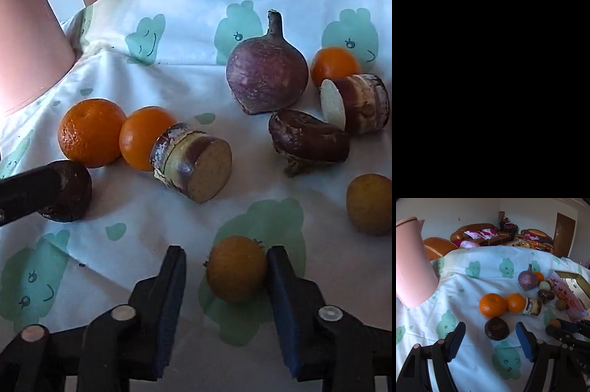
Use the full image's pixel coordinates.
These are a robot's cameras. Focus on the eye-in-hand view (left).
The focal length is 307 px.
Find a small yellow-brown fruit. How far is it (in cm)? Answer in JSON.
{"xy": [237, 269], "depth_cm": 10.8}
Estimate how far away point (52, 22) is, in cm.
28.5
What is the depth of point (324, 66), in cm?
17.7
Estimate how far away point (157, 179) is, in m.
0.170
